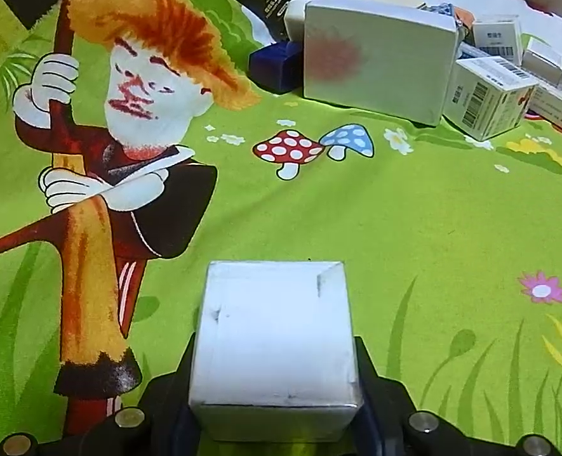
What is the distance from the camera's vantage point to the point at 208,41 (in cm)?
22.1

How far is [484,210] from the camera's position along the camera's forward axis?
0.587 feet

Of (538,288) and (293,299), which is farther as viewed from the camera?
(538,288)

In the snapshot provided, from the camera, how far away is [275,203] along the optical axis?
0.171 m

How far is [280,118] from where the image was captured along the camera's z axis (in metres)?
0.223

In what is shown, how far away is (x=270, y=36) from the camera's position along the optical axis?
0.906ft

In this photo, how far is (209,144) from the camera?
200 millimetres

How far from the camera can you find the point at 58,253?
0.113m

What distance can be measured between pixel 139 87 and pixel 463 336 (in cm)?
18.6

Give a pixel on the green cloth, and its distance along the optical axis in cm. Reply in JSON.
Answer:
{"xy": [439, 211], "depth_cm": 17.6}

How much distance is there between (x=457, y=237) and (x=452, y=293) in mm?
32

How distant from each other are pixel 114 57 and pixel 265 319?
0.500 feet

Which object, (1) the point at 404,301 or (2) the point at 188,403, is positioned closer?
(2) the point at 188,403

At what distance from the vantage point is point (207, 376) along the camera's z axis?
0.282 feet

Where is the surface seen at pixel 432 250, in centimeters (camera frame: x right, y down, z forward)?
(6.5, 0.9, 15.9)

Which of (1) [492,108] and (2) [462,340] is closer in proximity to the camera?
(2) [462,340]

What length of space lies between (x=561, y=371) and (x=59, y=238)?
0.633 ft

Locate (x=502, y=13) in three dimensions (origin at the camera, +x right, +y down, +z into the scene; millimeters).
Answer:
(237, -233, 323)
